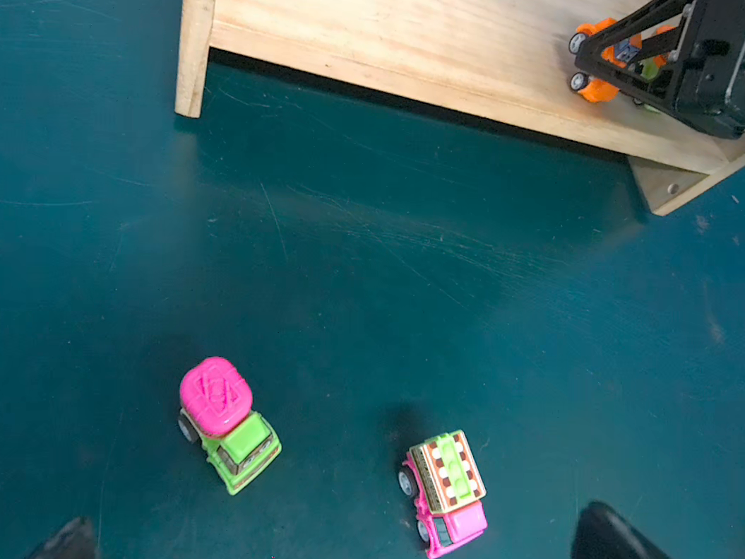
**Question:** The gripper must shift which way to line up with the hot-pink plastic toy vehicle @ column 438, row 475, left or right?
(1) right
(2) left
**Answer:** 1

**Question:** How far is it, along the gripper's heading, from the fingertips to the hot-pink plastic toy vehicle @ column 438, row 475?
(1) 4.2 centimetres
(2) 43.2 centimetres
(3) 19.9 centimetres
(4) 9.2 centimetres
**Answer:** 4

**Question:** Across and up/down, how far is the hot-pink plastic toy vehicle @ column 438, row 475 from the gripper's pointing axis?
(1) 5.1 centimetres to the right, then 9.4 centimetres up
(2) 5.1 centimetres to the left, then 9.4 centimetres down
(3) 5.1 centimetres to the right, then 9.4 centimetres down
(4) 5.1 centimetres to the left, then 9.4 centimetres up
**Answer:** 3

